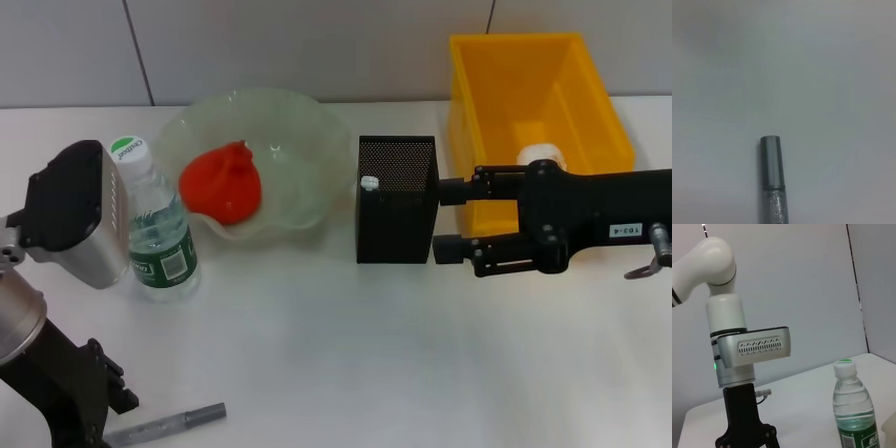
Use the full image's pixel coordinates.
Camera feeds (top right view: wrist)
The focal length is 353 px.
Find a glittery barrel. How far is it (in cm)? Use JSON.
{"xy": [773, 217], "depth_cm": 21.1}
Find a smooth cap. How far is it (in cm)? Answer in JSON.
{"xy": [771, 162], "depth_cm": 21.8}
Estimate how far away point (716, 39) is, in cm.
24.5
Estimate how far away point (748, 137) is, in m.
0.229
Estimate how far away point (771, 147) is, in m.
0.221
